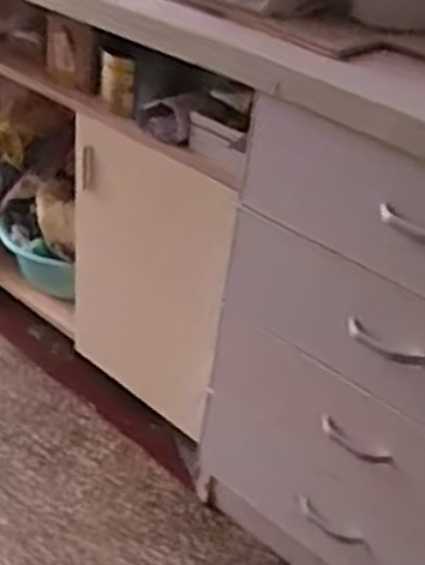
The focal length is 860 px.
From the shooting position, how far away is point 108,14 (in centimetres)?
116.0

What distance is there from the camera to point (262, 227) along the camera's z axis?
3.713ft

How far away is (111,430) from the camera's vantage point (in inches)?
61.12

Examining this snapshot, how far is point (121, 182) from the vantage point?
1.370 meters

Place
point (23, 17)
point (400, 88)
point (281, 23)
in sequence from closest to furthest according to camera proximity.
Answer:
point (400, 88) < point (281, 23) < point (23, 17)

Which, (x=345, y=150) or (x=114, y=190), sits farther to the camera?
(x=114, y=190)

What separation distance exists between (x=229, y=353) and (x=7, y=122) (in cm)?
69.2

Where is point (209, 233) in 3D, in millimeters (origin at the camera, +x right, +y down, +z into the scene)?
(-5, -68, 1220)

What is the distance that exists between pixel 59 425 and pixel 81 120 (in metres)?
0.549

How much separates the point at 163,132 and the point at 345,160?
0.353 m

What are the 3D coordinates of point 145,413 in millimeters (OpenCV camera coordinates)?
(-122, 239, 1560)

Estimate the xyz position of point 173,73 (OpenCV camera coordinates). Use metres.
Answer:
(-0.057, -0.297, 1.249)

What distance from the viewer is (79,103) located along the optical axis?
136.6 cm

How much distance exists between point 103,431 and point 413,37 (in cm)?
85.2

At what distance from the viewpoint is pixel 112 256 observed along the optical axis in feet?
4.651

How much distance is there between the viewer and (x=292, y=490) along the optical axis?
1.233 metres

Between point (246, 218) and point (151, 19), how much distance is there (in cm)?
28.3

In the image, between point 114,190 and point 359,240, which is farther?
point 114,190

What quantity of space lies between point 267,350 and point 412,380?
0.218 metres

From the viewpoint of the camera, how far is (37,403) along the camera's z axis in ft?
5.255

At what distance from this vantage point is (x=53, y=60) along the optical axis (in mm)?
1347

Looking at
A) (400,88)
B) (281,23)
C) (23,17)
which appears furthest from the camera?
(23,17)

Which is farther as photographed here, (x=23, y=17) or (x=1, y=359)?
(x=1, y=359)
